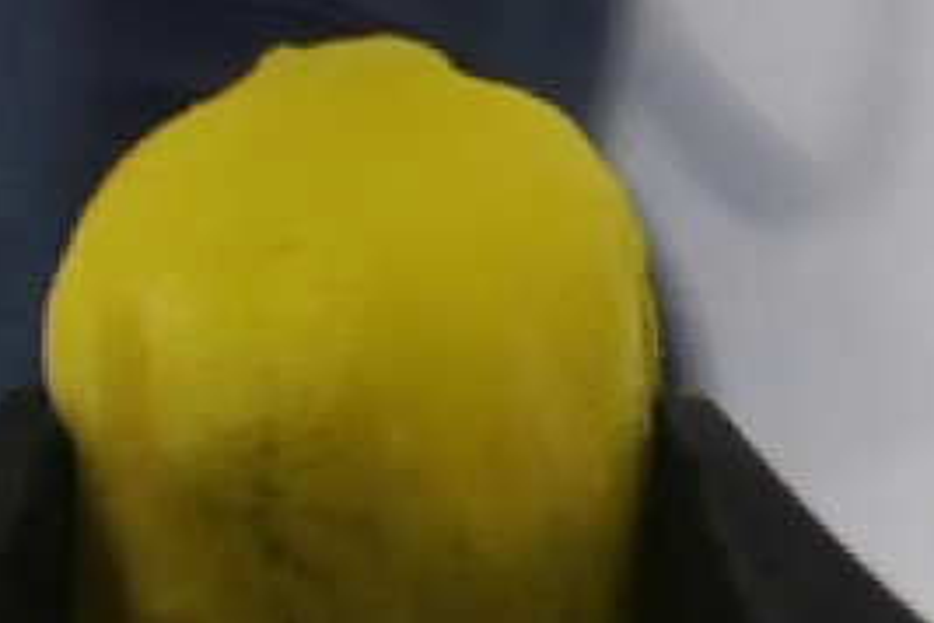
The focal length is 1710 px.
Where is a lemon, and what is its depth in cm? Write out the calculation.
Pixel: (351, 330)
Opposite edges: (85, 533), (631, 533)
Span in pixels = 631 - 85 = 546 px
Actual span: about 3.4 cm
Depth = focal length * actual span / span in pixels = 1710 * 3.4 / 546 = 10.6 cm
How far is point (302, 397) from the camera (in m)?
0.104
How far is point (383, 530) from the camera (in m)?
0.104
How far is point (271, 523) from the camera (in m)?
0.104
